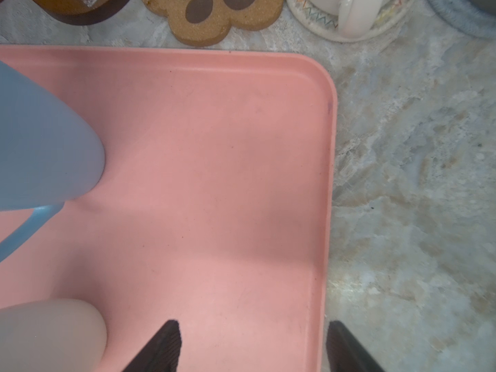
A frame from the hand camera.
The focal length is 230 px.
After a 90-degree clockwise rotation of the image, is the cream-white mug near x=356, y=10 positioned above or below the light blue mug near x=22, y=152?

below

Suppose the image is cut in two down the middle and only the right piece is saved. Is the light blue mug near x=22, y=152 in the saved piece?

no

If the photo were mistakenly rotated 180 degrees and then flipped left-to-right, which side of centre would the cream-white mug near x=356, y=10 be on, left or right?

right

